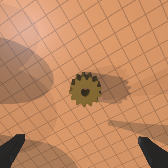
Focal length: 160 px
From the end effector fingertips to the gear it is 3.4 cm.
